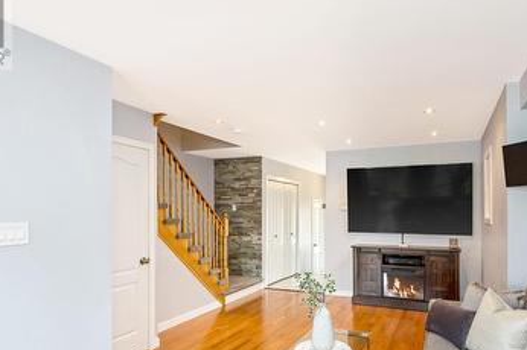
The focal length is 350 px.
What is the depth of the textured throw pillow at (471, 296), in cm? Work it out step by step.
Edge pixels: (478, 283), (467, 309)
True size ≈ 21.8 cm
Size in the image = √((478 − 467)² + (309 − 283)²) = 28 px
Distance = focal length × true size ÷ size in the image = 350 × 21.8 ÷ 28 = 272.5 cm
